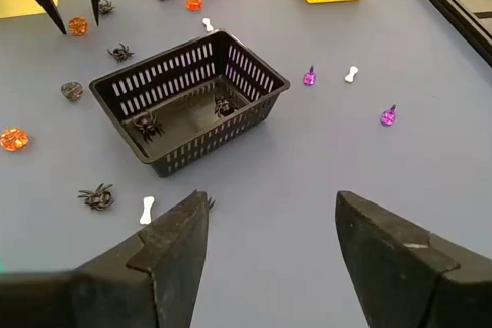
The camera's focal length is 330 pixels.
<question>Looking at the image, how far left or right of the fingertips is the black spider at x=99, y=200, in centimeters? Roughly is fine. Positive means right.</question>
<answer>-13</answer>
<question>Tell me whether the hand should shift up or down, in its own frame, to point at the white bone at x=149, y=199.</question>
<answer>down</answer>
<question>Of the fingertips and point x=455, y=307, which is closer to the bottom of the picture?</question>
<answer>Point x=455, y=307.</answer>
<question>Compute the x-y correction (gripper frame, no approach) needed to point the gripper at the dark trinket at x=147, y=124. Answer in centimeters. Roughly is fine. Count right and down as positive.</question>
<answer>[-11, 4]</answer>
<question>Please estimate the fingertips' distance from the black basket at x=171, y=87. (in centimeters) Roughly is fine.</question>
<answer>27</answer>
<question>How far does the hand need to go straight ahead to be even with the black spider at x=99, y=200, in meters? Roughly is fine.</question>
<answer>0.16</answer>
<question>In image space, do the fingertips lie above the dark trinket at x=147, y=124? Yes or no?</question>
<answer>No.</answer>
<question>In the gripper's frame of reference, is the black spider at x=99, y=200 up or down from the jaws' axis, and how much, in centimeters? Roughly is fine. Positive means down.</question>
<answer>8</answer>
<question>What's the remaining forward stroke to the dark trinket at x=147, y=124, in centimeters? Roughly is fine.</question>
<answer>23</answer>
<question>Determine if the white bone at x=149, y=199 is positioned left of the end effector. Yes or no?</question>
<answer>Yes.</answer>
